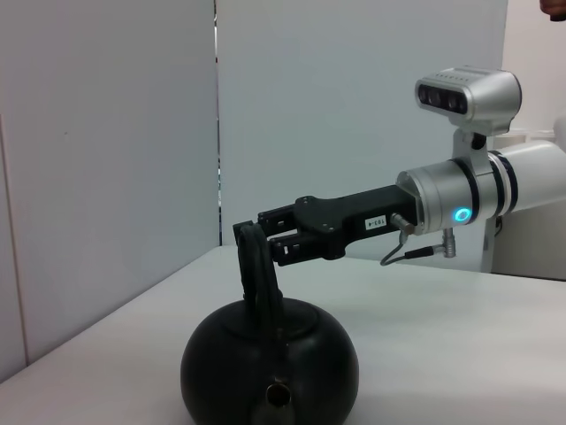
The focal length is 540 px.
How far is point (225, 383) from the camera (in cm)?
35.5
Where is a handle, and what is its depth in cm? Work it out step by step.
Position in the image: (262, 296)
Edge pixels: (244, 226), (274, 337)
Apparent size = sqrt((274 - 244)^2 + (337 - 226)^2) = 115 px
Actual size: about 7.9 cm
Depth = focal length * actual size / apparent size = 540 * 7.9 / 115 = 37.1 cm
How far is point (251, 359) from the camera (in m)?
0.355
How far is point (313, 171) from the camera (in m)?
0.815
